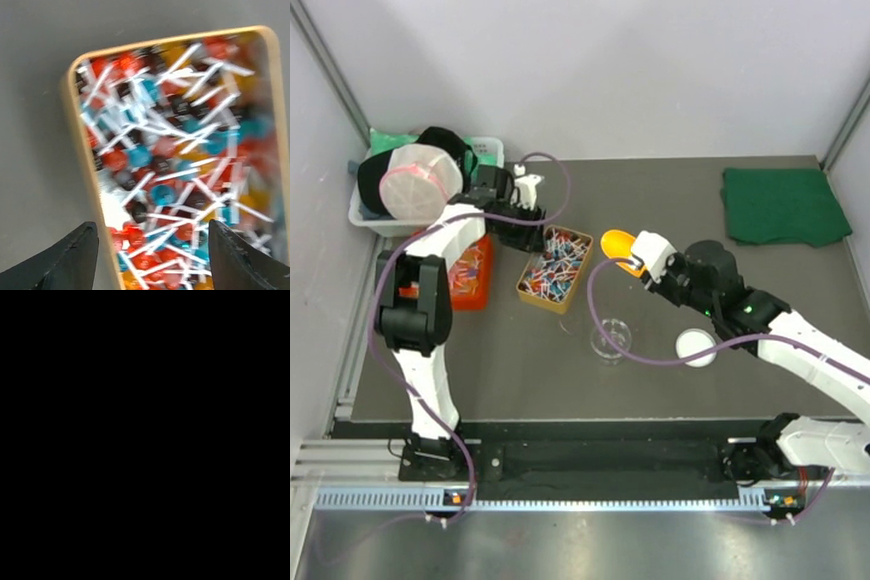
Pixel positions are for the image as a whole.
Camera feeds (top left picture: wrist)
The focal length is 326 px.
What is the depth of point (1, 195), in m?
0.19
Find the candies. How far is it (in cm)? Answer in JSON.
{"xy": [170, 178], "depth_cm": 20.8}
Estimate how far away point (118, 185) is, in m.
0.20
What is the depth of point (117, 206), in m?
0.21
